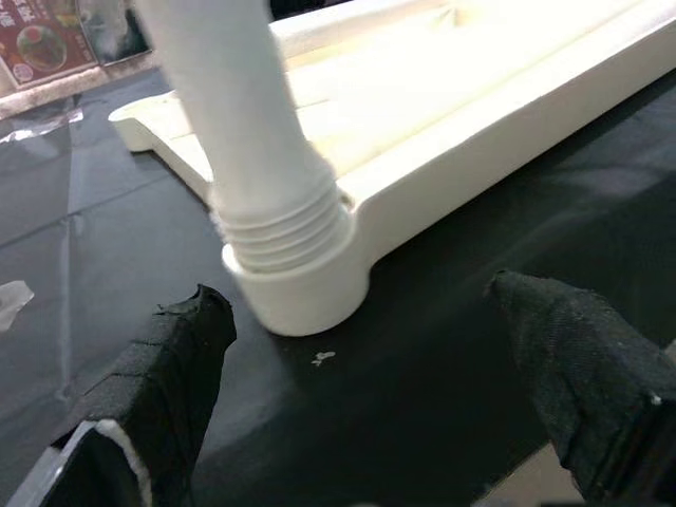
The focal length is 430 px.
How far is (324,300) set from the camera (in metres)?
0.159

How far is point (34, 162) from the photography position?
46.9 cm

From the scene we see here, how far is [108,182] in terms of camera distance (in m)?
0.368

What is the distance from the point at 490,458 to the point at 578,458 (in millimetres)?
67

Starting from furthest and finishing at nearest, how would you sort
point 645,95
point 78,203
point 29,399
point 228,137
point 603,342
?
point 78,203 → point 645,95 → point 29,399 → point 228,137 → point 603,342

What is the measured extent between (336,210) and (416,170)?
0.038m

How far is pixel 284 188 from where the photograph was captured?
133 mm

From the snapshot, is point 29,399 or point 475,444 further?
point 29,399

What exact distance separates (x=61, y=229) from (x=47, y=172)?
16.3cm

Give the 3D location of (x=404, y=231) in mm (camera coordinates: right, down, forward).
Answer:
(27, -10, 186)

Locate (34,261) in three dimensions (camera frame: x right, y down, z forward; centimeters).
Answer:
(-19.9, 0.4, 28.1)

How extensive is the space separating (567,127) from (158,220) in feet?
0.823

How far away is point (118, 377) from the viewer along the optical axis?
0.065 meters

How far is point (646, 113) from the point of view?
0.820ft

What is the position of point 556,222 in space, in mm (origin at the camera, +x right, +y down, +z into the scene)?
(97, -15, 194)

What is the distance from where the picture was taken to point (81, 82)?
3.236 ft

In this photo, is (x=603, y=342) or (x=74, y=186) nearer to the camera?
(x=603, y=342)

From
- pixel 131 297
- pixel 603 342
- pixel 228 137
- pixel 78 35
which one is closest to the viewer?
pixel 603 342

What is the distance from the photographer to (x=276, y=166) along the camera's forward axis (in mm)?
132

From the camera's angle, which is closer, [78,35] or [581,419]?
[581,419]

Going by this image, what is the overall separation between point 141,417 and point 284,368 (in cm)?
10.1

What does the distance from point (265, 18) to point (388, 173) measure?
2.73 inches

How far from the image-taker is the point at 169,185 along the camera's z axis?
331 millimetres
